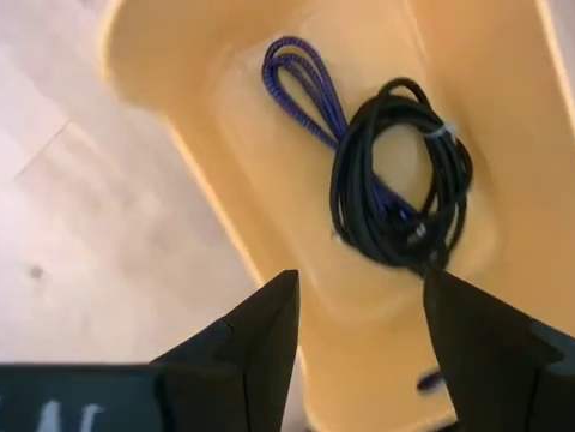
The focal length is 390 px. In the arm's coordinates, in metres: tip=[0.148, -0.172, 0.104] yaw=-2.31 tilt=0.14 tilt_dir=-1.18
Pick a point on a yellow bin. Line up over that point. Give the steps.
Yellow bin: pixel (538, 156)
Spot straight below the gripper: (330, 211)
Offset right in the image ≈ 0.087 m
Offset up in the image ≈ 0.031 m
Image right, in the arm's axes = (cos(yaw), sin(yaw)) = (cos(-2.31), sin(-2.31)) = (-0.674, -0.739)
Image up, in the arm's axes = (-sin(yaw), cos(yaw)) = (0.739, -0.674)
Move = offset right × image right + offset up × image up = 0.087 × (-0.674, -0.739) + 0.031 × (0.739, -0.674) = (-0.036, -0.085) m
New position = tip + move = (0.148, -0.172) + (-0.036, -0.085) = (0.112, -0.257) m
Distance to move = √((-0.036)² + (-0.085)²) = 0.092 m
Lined up to begin with (within 0.02 m)? 0.092 ≥ 0.02, so no
